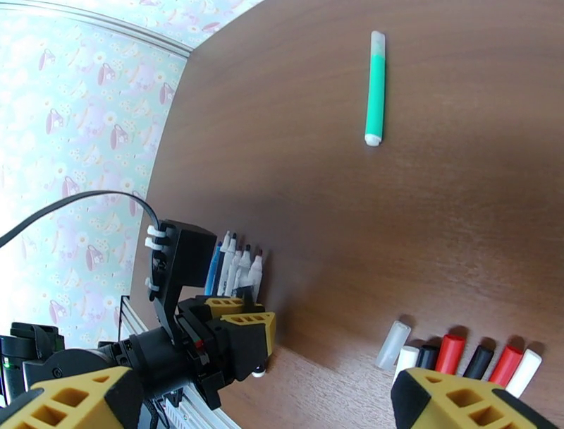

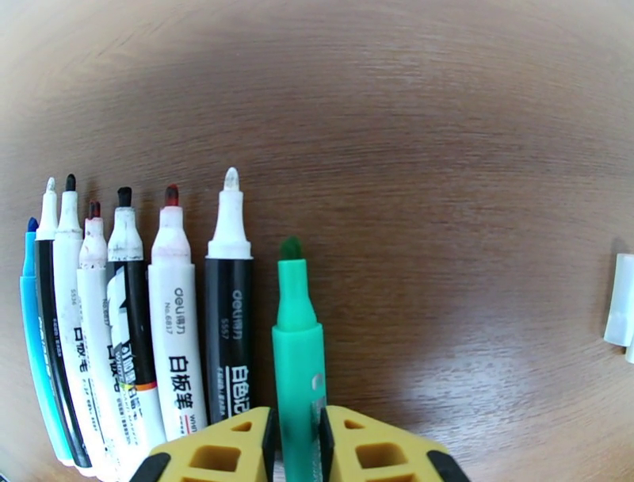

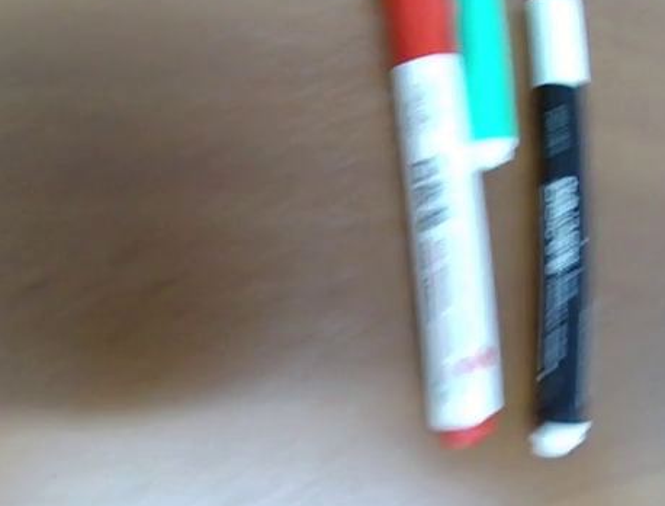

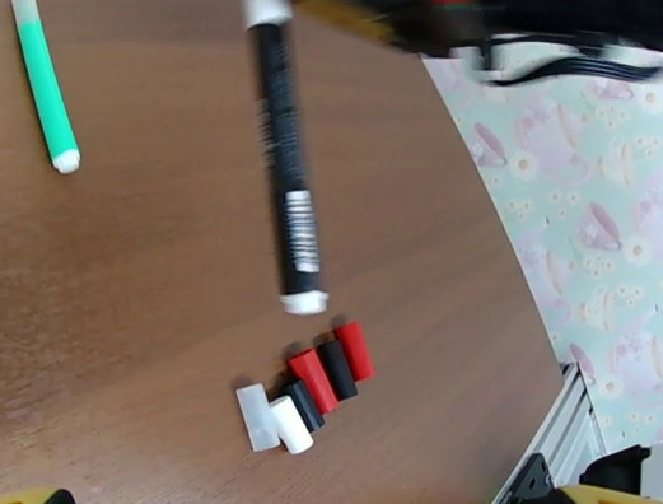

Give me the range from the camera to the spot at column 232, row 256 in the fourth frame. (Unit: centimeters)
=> Estimated at 31.8 cm.
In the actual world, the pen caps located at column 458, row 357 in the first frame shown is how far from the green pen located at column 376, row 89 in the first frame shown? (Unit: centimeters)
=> Somewhere around 23.2 cm.
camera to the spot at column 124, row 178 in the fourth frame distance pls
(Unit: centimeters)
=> Maybe 28.3 cm.
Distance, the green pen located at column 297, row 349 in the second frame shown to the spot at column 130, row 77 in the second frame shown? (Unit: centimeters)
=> Just about 12.3 cm.
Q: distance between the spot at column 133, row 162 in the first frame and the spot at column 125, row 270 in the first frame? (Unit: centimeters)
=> Around 28.9 cm, point to point.
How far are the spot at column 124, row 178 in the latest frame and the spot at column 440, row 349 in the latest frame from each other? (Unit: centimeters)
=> About 28.7 cm, straight-line.
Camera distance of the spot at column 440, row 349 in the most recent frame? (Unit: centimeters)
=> It's about 43.9 cm away.
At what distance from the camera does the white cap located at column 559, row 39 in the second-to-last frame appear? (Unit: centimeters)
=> It's about 17.4 cm away.
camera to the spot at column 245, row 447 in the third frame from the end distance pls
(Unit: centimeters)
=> I'd say 6.8 cm.
